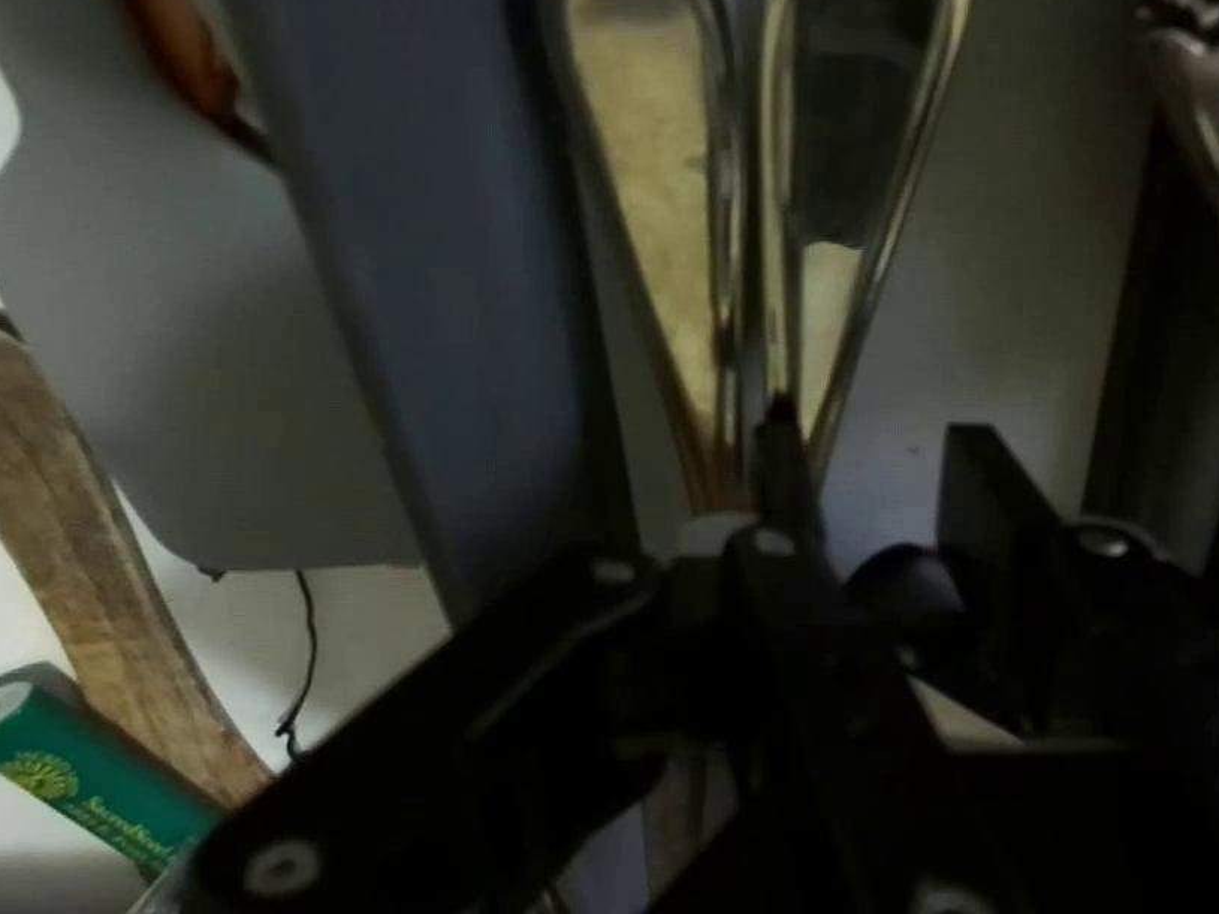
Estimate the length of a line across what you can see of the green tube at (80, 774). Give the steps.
True span ≈ 2.1 cm
Edge pixels: (56, 809), (111, 731)
Span in the image = √((111 − 56)² + (809 − 731)²) = 95 px
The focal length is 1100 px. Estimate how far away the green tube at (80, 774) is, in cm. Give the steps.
Depth = focal length × true span / span in the image = 1100 × 2.1 / 95 = 24.3 cm
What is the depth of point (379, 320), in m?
0.123
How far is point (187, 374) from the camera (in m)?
0.171
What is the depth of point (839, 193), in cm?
14.8
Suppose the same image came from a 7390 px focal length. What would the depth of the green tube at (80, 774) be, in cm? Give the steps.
Depth = focal length × true span / span in the image = 7390 × 2.1 / 95 = 163.4 cm
